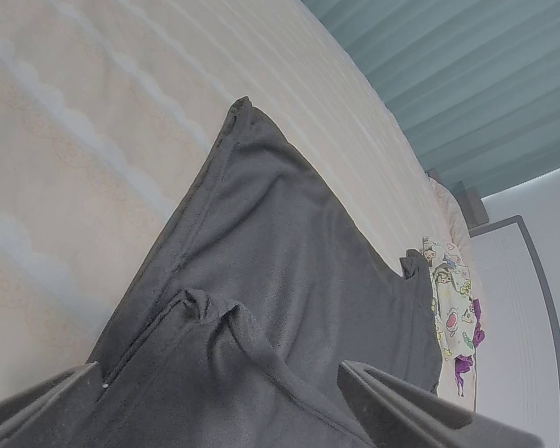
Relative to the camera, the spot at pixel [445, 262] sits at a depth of 61.9 centimetres.
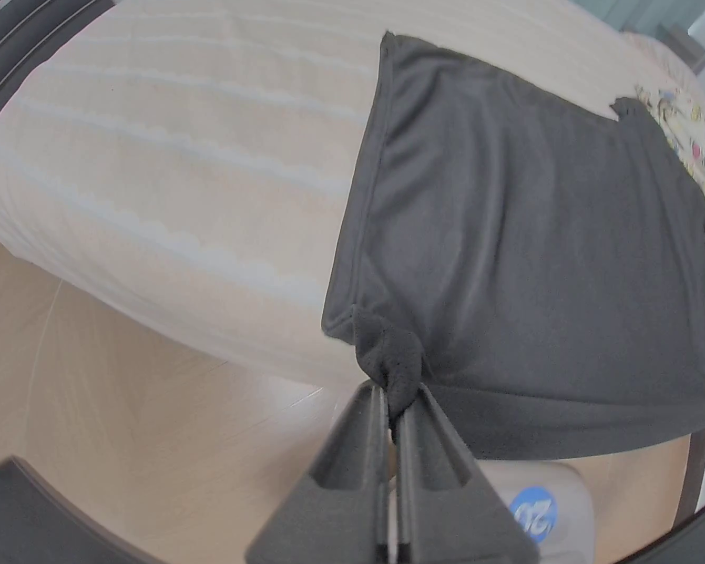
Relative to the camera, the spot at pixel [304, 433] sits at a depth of 54.2 centimetres.
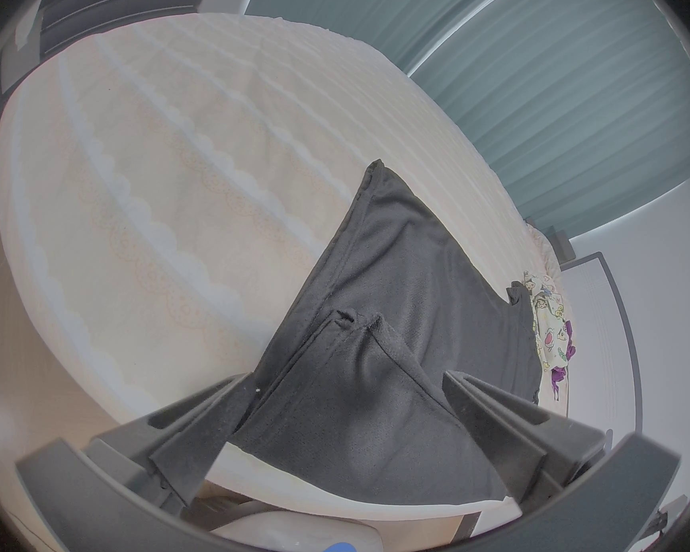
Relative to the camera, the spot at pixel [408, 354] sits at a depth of 17.0 centimetres.
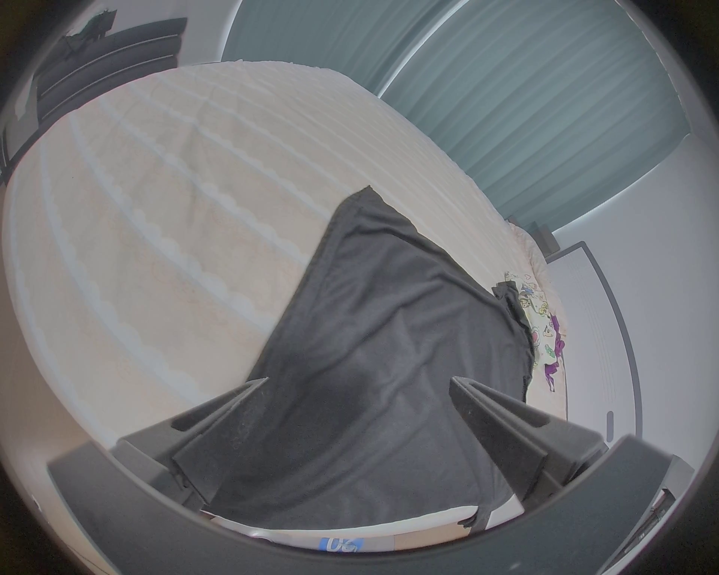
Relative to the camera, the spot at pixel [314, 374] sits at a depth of 15.5 centimetres.
